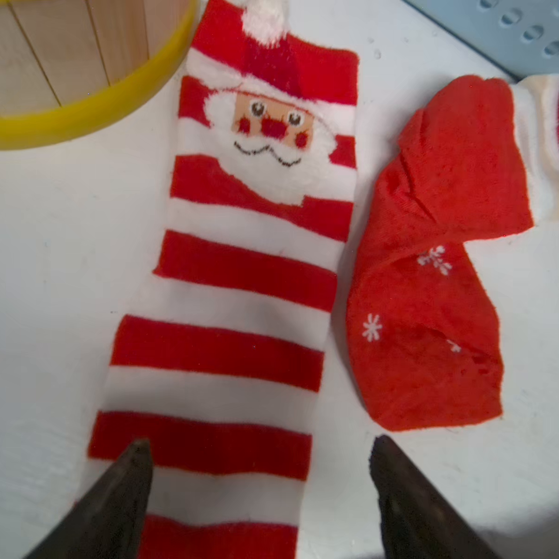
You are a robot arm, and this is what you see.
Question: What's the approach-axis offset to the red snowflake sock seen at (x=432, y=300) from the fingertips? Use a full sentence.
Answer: Ignoring sideways offset, the red snowflake sock seen at (x=432, y=300) is ahead of the fingertips along the gripper's axis by 5.5 cm.

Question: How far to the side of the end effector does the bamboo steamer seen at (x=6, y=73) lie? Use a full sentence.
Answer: The side offset from the fingertips to the bamboo steamer seen at (x=6, y=73) works out to 7.0 cm left.

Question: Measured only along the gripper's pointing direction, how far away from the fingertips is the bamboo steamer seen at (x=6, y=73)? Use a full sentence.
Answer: The approach depth from the fingertips to the bamboo steamer seen at (x=6, y=73) is about 3.9 cm.

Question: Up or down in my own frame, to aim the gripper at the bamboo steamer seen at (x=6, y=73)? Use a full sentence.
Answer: In gripper coordinates, the vertical direction toward the bamboo steamer seen at (x=6, y=73) is up.

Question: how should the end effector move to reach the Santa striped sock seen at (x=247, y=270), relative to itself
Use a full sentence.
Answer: To land the fingertips on the Santa striped sock seen at (x=247, y=270), translate the gripper 0.4 cm left, 3.4 cm up and 4.6 cm forward.

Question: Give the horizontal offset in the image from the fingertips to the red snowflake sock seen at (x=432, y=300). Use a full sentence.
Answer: The left/right gap between the gripper fingers and the red snowflake sock seen at (x=432, y=300) measures 7.7 cm right.

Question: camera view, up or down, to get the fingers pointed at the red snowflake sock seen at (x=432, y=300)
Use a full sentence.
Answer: To point straight at the red snowflake sock seen at (x=432, y=300), the robot's hand shifts in its camera picture up.

